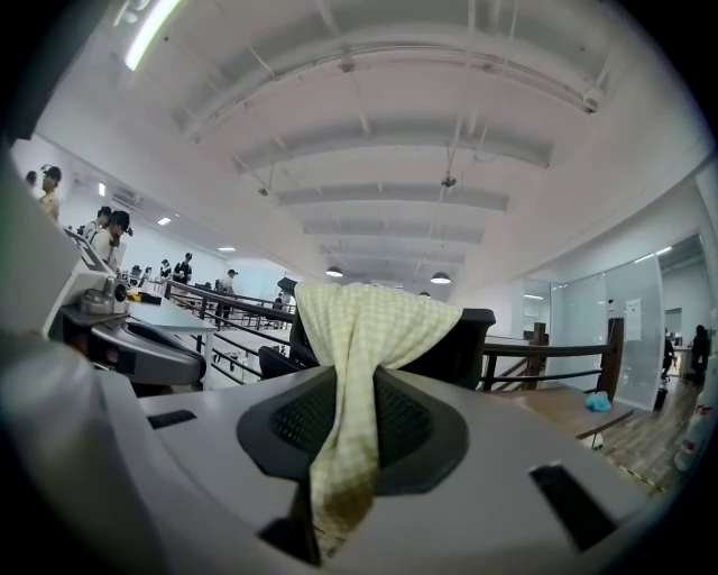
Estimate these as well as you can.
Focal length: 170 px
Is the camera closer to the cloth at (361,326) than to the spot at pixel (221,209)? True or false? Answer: True
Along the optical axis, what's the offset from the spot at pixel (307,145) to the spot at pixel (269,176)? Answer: I'd say 72 centimetres.
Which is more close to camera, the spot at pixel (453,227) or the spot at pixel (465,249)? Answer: Going with the spot at pixel (453,227).
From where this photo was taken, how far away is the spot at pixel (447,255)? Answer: Somewhere near 498 centimetres.
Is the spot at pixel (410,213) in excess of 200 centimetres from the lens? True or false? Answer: True
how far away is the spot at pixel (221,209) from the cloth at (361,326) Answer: Approximately 470 centimetres.
